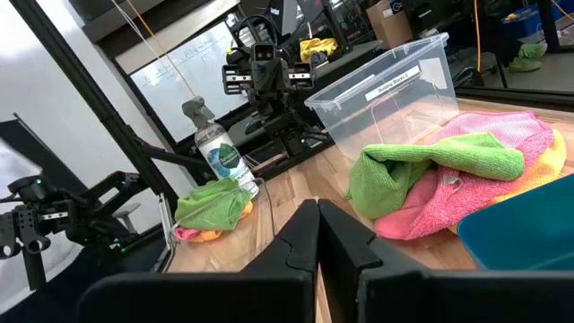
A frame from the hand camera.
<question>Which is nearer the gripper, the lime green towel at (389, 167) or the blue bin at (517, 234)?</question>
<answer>Nearer: the blue bin</answer>
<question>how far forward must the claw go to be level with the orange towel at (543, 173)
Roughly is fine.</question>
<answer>18 centimetres.</answer>
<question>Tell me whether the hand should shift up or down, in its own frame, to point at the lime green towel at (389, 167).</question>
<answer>The gripper should go down.</answer>
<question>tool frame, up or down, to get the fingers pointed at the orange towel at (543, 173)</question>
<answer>Move down.</answer>
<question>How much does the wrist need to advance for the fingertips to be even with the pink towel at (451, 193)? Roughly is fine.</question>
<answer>Still 18 centimetres.</answer>
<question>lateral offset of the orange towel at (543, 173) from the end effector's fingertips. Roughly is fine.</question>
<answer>Probably 25 centimetres to the right.</answer>
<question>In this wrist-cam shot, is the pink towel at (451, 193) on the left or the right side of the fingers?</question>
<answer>Right, judging by the image.</answer>
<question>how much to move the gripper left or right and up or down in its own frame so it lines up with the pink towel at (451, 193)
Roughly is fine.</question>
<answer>Go 16 centimetres to the right and 8 centimetres down.</answer>
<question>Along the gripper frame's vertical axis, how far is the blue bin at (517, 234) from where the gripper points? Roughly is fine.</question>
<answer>The TCP, moving up or down in gripper coordinates to center on the blue bin at (517, 234), needs to go 6 centimetres down.</answer>
